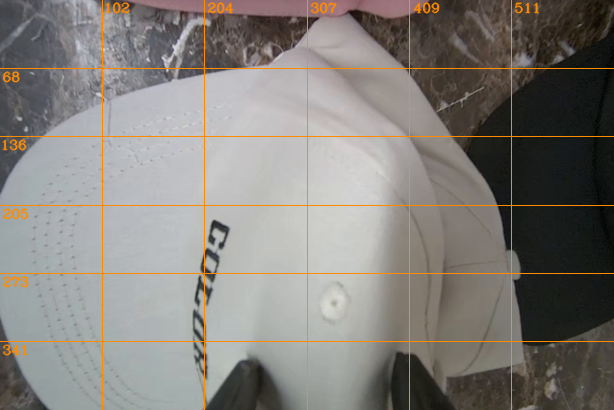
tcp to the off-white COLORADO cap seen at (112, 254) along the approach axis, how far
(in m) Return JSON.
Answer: {"estimate_m": 0.060}
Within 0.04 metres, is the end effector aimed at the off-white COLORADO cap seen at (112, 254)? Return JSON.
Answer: {"estimate": false}
